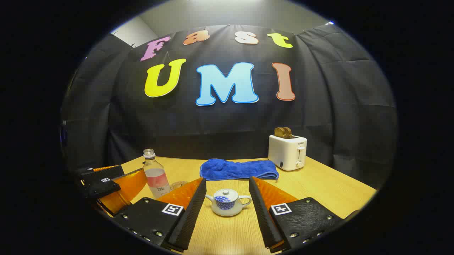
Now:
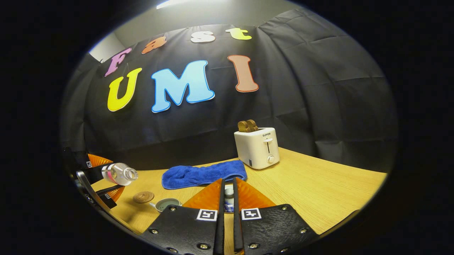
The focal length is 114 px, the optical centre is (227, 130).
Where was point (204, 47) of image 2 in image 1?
[248, 49]
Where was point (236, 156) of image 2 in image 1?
[266, 156]
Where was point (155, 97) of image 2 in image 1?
[200, 91]
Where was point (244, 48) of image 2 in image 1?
[285, 57]
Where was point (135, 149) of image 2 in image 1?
[169, 137]
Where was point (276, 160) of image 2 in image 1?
[302, 165]
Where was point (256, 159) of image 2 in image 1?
[287, 162]
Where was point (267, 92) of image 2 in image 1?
[302, 103]
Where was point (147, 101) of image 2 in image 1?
[190, 93]
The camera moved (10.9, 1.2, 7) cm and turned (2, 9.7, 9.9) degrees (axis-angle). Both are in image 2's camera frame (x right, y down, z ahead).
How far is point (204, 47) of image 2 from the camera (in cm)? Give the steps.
In image 1: (248, 49)
Lens distortion: too large to triangulate
Estimated depth ≈ 66.1 cm
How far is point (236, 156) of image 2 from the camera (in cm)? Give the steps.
In image 1: (266, 156)
Lens distortion: too large to triangulate
Estimated depth ≈ 66.4 cm
